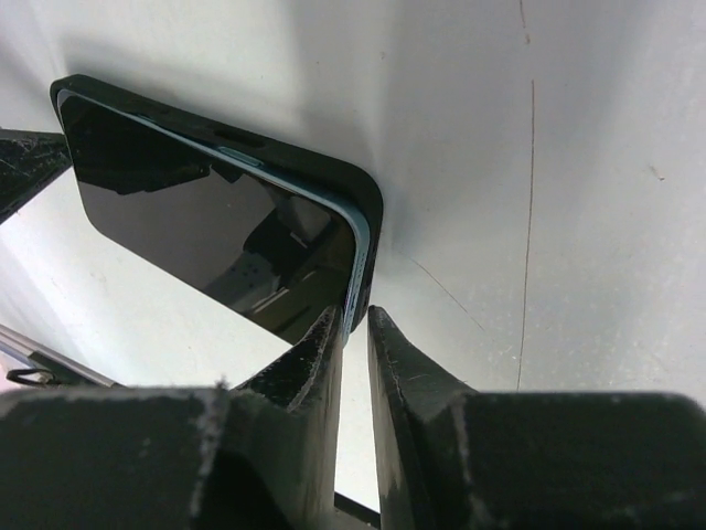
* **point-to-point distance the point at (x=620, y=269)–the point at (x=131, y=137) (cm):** 17.9
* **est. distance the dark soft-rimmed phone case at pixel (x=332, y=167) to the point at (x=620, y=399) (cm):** 12.0
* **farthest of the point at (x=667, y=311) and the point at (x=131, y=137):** point at (x=131, y=137)
